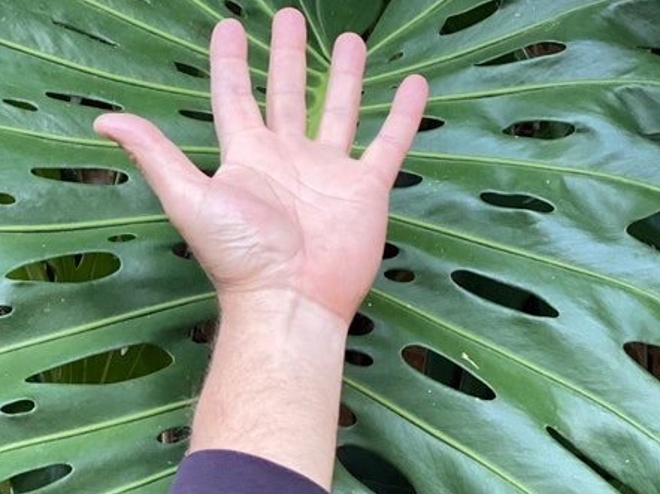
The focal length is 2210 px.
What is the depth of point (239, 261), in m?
1.252
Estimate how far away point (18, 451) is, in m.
1.360
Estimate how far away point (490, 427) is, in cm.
137.0
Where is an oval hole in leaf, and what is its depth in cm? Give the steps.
Pixel: (108, 366)
Edges: (26, 379), (170, 355)
Size in pixels = sqrt((170 - 26)^2 + (379 - 355)^2) = 146 px
Real size: about 11.5 cm
Distance = focal length * real size / size in pixels = 2210 * 11.5 / 146 = 174.1 cm
